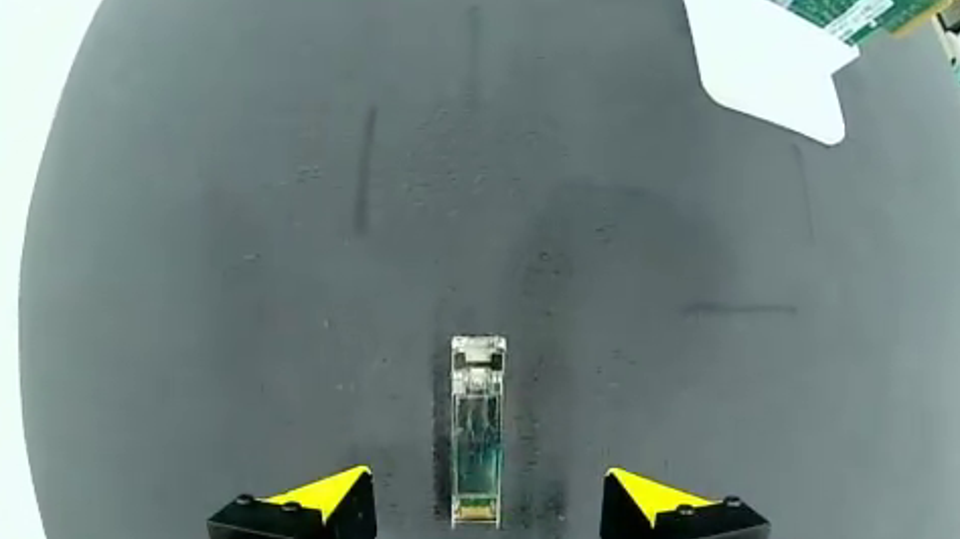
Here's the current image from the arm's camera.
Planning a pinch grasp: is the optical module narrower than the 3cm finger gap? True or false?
true
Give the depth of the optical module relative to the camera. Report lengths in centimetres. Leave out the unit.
11.7
